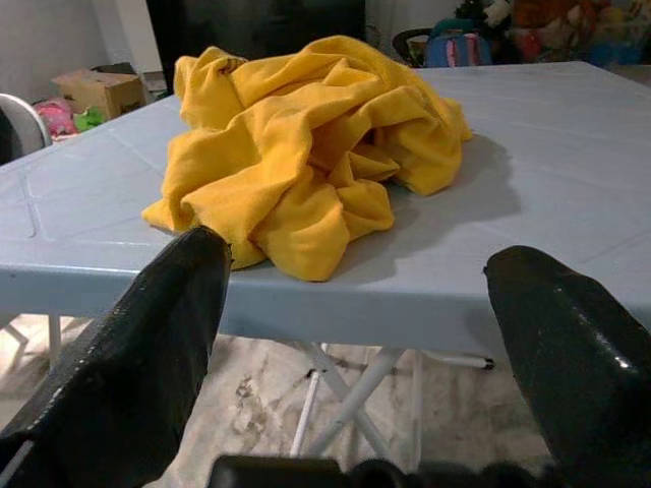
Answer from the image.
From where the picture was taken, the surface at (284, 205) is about 21.7 cm away.
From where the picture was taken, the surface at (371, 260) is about 22.9 cm away.
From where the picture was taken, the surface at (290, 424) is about 95.6 cm away.
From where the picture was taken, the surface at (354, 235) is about 24.1 cm away.
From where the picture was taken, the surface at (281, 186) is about 21.4 cm away.
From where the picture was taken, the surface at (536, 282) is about 8.1 cm away.
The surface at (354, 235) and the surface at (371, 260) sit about 2.1 cm from each other.
